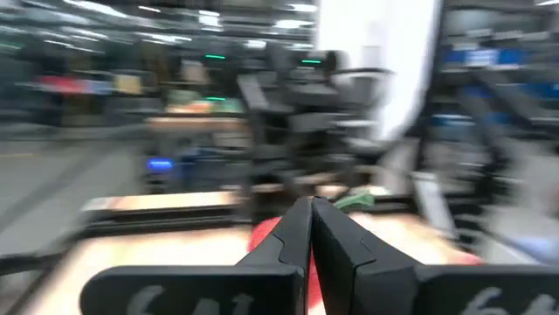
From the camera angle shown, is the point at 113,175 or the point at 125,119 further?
the point at 125,119

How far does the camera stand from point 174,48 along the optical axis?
4.015 m

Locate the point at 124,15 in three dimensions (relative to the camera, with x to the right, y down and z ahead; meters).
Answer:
(-2.156, -1.976, 3.820)

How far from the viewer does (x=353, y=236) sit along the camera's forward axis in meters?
0.072

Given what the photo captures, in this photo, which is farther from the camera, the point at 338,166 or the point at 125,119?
the point at 125,119

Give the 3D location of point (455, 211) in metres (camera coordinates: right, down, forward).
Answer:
(0.451, 0.133, 0.732)

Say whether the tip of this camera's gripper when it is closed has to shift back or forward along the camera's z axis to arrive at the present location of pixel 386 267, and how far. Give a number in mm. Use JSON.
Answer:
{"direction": "back", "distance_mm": 53}

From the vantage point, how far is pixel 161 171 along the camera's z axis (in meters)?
2.185

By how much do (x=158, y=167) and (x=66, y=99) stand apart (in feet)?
8.794

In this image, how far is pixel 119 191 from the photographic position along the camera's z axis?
102.35 inches

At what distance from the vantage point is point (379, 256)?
0.202 ft

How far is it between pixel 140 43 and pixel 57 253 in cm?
421.9

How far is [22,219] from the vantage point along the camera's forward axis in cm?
208.7

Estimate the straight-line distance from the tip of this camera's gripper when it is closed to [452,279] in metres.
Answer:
0.076

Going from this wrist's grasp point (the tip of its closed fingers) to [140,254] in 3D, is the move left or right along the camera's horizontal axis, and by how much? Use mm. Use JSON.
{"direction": "left", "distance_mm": 271}

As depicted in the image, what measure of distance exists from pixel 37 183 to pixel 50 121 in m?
1.588

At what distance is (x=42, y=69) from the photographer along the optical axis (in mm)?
3684

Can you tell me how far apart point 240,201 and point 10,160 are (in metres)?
3.878

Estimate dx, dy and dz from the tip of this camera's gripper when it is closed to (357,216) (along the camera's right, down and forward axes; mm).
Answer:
(161, 109, 535)

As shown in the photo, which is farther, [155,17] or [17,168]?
[155,17]

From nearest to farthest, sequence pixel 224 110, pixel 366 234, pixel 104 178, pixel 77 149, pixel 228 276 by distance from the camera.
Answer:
pixel 228 276 < pixel 366 234 < pixel 224 110 < pixel 104 178 < pixel 77 149

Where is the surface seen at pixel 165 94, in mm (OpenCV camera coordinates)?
(-1542, -873, 3717)

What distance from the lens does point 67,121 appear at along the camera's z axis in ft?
12.625

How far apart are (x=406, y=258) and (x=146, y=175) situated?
243.1cm

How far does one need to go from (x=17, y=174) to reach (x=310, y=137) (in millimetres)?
3625

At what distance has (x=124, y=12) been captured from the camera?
381.5 centimetres

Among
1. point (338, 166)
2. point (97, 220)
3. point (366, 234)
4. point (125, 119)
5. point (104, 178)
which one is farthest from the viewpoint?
point (125, 119)
